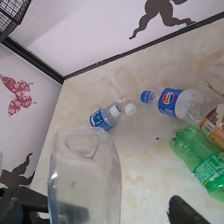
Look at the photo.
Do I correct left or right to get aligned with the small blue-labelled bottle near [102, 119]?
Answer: right
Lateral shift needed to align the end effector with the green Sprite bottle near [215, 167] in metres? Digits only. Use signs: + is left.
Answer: -0.188
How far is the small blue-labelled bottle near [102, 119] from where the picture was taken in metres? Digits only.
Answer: 0.451
